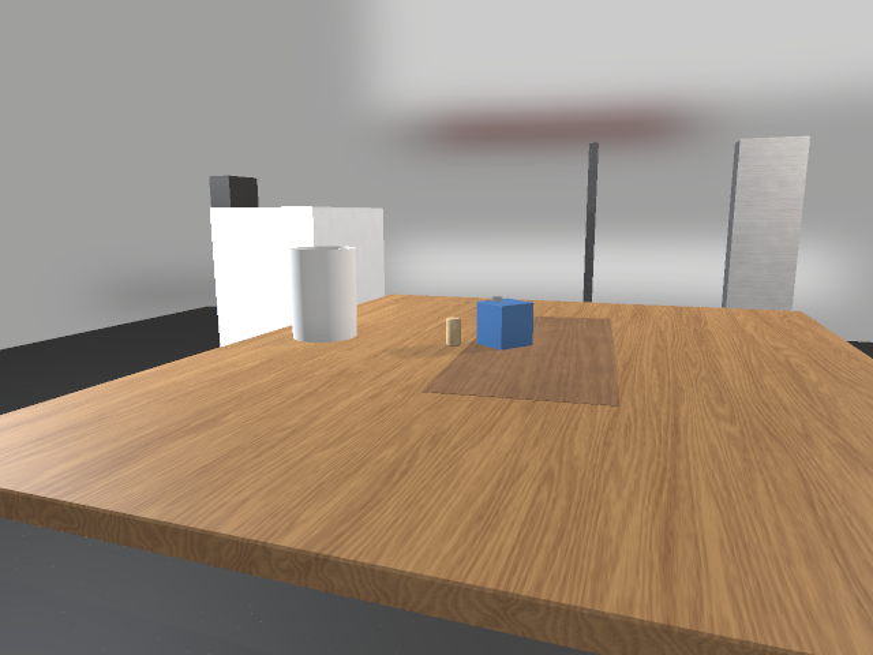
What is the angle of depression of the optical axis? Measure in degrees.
11
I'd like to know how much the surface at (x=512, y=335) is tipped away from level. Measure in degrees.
90
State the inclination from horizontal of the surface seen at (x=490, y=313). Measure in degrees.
90
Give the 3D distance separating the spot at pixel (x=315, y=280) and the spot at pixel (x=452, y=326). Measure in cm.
26.2
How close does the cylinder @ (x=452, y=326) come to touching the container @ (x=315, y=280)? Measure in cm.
18.9
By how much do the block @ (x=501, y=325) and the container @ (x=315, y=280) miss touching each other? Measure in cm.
23.8
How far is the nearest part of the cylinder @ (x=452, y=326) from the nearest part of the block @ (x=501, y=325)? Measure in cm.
3.1
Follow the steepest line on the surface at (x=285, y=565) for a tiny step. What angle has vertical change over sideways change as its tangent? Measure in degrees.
90
